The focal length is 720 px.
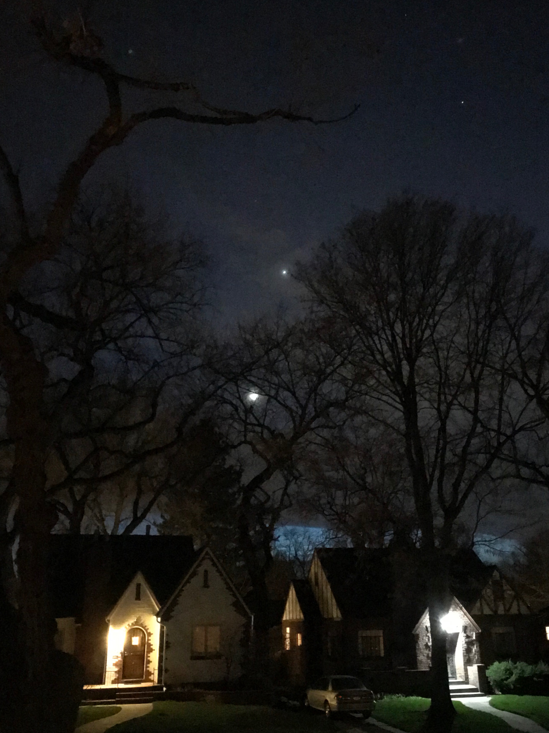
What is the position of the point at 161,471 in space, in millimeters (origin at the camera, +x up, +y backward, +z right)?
(-3810, -26342, -4102)

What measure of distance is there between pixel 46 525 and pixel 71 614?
2690 centimetres

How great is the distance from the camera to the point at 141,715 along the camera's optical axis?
23.5 meters

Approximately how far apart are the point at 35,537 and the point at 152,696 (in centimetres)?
2223

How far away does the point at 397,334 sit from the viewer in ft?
68.8

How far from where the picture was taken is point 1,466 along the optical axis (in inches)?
848

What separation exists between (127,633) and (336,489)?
16.5 meters

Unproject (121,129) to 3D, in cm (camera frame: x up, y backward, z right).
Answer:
(323, -975, -208)

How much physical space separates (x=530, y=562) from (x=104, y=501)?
33.3 m

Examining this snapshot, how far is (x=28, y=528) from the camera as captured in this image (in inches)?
378

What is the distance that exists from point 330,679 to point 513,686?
1044 cm

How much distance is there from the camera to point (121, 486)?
29.1m

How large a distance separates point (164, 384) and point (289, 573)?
1970 inches

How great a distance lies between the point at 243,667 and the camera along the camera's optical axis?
105 ft

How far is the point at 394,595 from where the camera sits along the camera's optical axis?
3661cm

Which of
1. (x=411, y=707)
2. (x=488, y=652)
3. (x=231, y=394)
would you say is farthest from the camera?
(x=488, y=652)

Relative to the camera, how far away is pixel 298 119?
425 inches

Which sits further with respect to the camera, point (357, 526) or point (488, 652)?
point (488, 652)

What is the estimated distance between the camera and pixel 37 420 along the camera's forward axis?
9.81 m

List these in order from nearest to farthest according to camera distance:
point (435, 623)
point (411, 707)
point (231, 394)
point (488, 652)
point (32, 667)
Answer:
1. point (32, 667)
2. point (435, 623)
3. point (411, 707)
4. point (231, 394)
5. point (488, 652)

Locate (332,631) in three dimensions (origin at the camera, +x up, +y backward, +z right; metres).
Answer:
(-13.43, -36.87, 2.93)

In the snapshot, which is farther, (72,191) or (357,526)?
(357,526)

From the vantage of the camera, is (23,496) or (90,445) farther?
(90,445)
